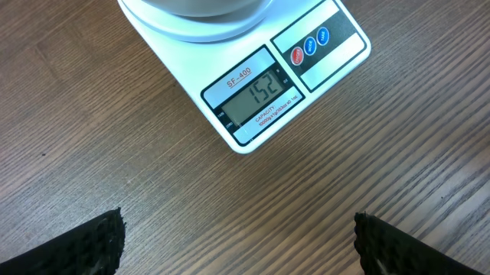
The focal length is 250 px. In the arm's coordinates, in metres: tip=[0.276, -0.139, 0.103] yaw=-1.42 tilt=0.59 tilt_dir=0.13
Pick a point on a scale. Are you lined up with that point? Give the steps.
Scale: pixel (254, 59)
Where the gripper would land: (242, 195)
Gap right in the picture ≈ 0.008 m
Gap up in the picture ≈ 0.110 m
Picture right, in the arm's axes = (cos(yaw), sin(yaw)) = (cos(-1.42), sin(-1.42)) = (0.150, -0.989)
Picture up, in the arm's axes = (-sin(yaw), cos(yaw)) = (0.989, 0.150)
Move = gap right × picture right + gap up × picture up = 0.008 × (0.150, -0.989) + 0.110 × (0.989, 0.150) = (0.110, 0.009) m
Target = tip + move = (0.276, -0.139) + (0.110, 0.009) = (0.386, -0.130) m
Distance to move = √(0.110² + 0.009²) = 0.110 m
Lined up (within 0.02 m)? 0.110 ≥ 0.02, so no
